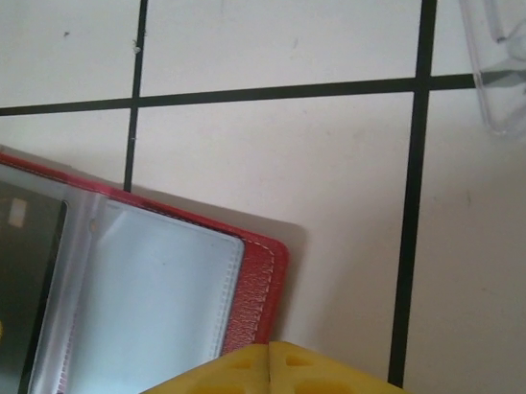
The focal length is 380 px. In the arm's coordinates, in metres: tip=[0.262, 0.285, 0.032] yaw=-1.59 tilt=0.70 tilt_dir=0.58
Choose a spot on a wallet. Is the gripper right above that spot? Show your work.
Wallet: at (117, 290)
Where the gripper would land: (299, 345)
Offset right in the picture ≈ -0.065 m
Offset up in the picture ≈ 0.015 m
Picture right, in the arm's axes = (cos(yaw), sin(yaw)) = (cos(-1.59), sin(-1.59)) = (-0.019, -1.000)
Picture up, in the arm's axes = (-sin(yaw), cos(yaw)) = (1.000, -0.019)
Move = offset right × picture right + offset up × picture up = -0.065 × (-0.019, -1.000) + 0.015 × (1.000, -0.019) = (0.016, 0.065) m
Goal = tip + move = (0.262, 0.285) + (0.016, 0.065) = (0.278, 0.350) m
Length of the move = √(0.016² + 0.065²) = 0.067 m
Lined up (within 0.02 m)? 0.067 ≥ 0.02, so no
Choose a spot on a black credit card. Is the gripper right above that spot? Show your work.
Black credit card: at (16, 228)
Where the gripper would land: (299, 345)
Offset right in the picture ≈ -0.115 m
Offset up in the picture ≈ 0.040 m
Picture right, in the arm's axes = (cos(yaw), sin(yaw)) = (cos(-1.59), sin(-1.59)) = (-0.019, -1.000)
Picture up, in the arm's axes = (-sin(yaw), cos(yaw)) = (1.000, -0.019)
Move = offset right × picture right + offset up × picture up = -0.115 × (-0.019, -1.000) + 0.040 × (1.000, -0.019) = (0.042, 0.114) m
Goal = tip + move = (0.262, 0.285) + (0.042, 0.114) = (0.304, 0.399) m
Length of the move = √(0.042² + 0.114²) = 0.121 m
Lined up (within 0.02 m)? 0.121 ≥ 0.02, so no
